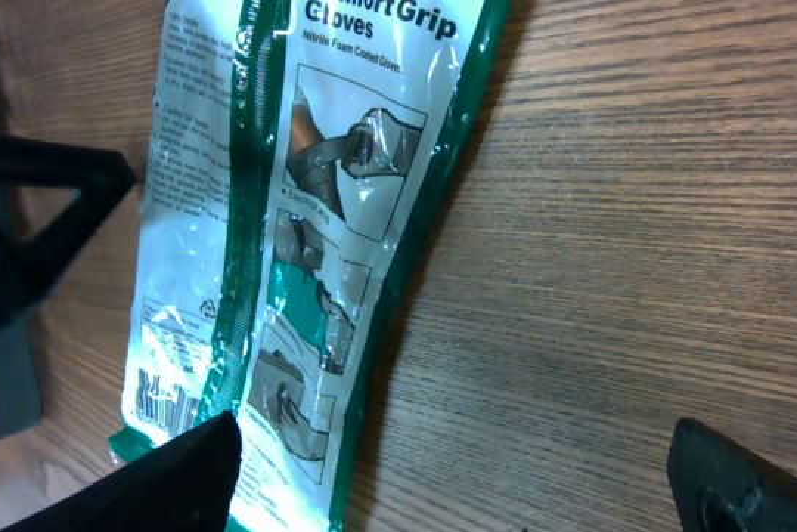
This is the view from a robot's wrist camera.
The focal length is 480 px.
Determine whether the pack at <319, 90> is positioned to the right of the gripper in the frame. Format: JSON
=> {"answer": false}
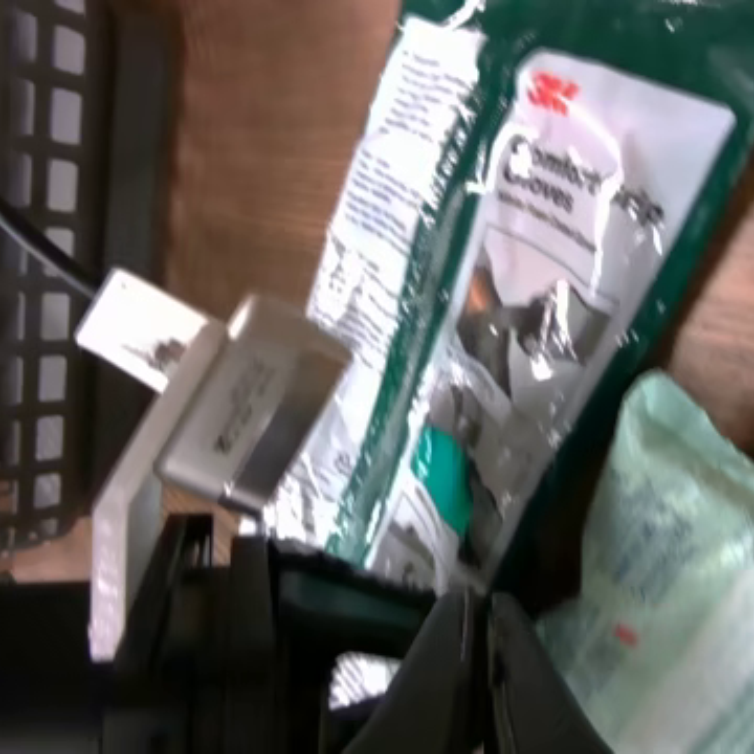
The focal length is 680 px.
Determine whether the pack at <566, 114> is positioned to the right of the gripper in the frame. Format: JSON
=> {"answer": true}
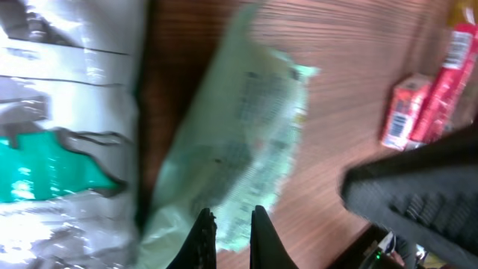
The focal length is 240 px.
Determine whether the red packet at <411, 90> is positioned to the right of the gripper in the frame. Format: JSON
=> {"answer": true}
